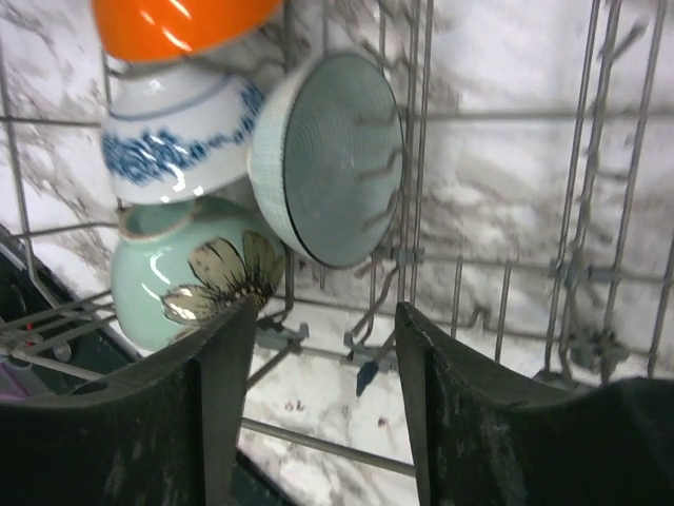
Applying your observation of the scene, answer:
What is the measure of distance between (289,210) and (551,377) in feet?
0.57

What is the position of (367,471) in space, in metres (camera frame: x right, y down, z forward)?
(0.024, 0.196, 0.374)

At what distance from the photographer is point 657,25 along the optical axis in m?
0.24

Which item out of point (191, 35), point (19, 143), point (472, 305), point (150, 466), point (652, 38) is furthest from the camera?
point (19, 143)

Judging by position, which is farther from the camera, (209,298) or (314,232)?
(209,298)

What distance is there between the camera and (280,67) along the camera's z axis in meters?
0.32

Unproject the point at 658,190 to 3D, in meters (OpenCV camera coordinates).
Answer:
(0.197, -0.041, 0.252)

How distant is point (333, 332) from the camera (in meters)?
0.35

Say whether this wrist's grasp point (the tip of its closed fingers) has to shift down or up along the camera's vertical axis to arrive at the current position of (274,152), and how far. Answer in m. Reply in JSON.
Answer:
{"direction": "up", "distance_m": 0.065}

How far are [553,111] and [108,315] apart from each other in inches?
18.11

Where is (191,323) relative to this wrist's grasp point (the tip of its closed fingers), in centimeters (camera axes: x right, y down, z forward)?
(-8.1, 1.9, 9.0)

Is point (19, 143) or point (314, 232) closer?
point (314, 232)

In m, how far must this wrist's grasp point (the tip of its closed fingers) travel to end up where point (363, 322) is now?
0.18

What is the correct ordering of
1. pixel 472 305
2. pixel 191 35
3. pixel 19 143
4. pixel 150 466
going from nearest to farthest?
1. pixel 150 466
2. pixel 191 35
3. pixel 472 305
4. pixel 19 143

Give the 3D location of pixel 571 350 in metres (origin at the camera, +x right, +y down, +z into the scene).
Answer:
(0.143, 0.058, 0.253)

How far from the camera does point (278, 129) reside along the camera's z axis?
0.18m

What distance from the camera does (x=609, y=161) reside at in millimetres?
258

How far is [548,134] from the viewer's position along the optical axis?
10.52 inches

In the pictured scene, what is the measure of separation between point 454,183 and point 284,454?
0.30 meters

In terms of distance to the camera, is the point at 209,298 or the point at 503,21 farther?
the point at 503,21

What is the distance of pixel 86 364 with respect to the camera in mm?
474

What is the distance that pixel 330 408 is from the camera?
1.224 ft

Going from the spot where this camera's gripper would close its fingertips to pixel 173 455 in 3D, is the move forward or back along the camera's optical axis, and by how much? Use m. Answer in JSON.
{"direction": "back", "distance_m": 0.074}

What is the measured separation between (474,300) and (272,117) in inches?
7.93

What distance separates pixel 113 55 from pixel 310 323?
23.9 centimetres

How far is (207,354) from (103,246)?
400mm

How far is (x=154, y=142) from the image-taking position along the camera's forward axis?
8.67 inches
